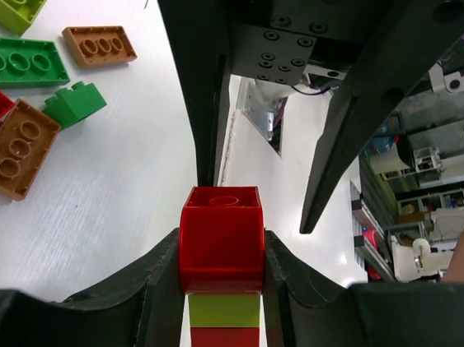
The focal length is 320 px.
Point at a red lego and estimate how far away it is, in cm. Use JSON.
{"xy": [222, 232], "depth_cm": 12.6}
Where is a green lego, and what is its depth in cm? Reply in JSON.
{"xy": [73, 104], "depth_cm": 23.1}
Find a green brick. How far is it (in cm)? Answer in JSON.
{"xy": [213, 310], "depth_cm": 14.1}
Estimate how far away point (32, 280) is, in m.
0.212
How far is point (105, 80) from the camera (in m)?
0.295
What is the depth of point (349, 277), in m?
0.726
